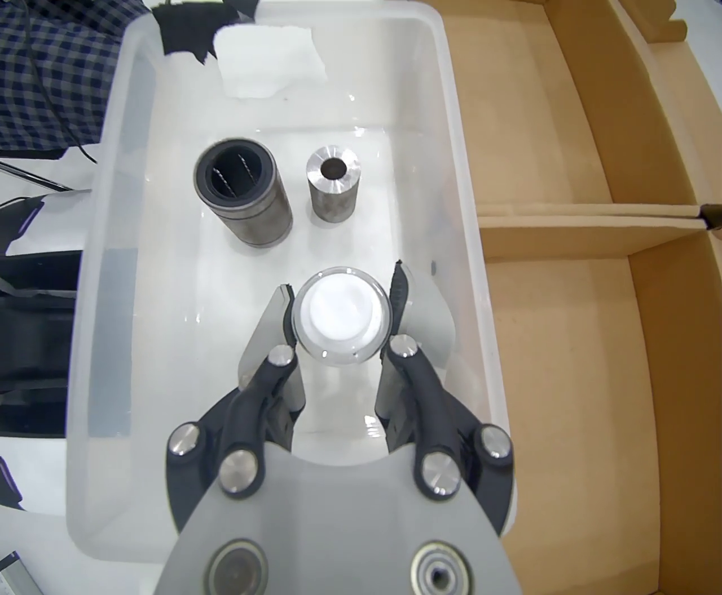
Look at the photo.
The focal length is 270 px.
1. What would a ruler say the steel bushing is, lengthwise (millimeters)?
59 mm.
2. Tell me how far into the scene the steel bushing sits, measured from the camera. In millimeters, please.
185 mm.
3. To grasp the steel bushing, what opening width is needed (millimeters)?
35 mm.
